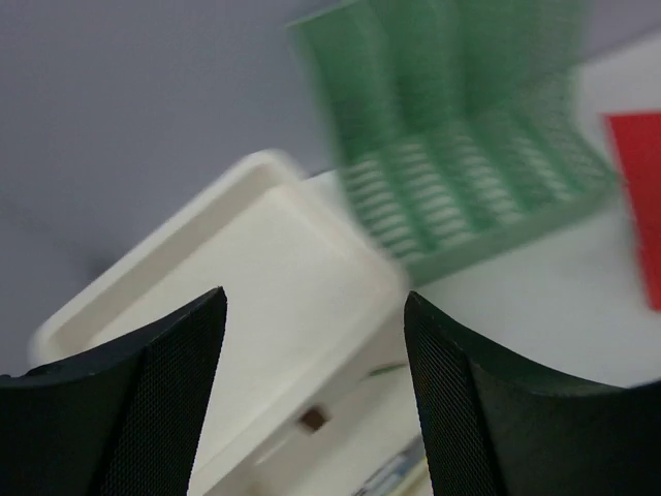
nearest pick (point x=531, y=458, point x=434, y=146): Point x=531, y=458
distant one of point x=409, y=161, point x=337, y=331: Point x=409, y=161
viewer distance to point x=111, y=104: 18.4 inches
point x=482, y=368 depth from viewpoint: 3.1 inches
